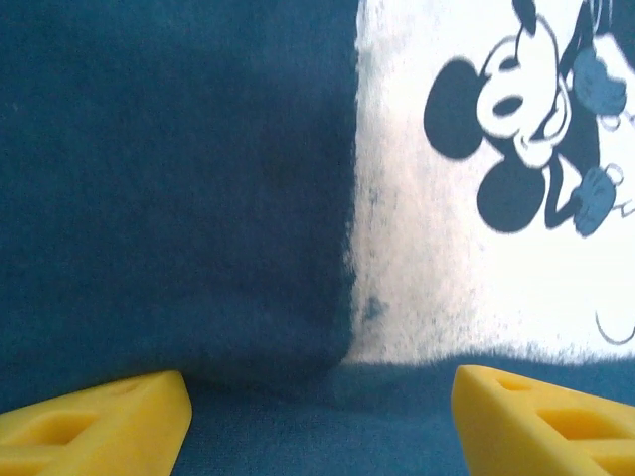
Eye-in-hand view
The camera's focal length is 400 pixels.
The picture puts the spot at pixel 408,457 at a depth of 11 centimetres.
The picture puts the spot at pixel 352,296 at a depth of 11 centimetres.
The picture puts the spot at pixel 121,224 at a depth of 8 centimetres.
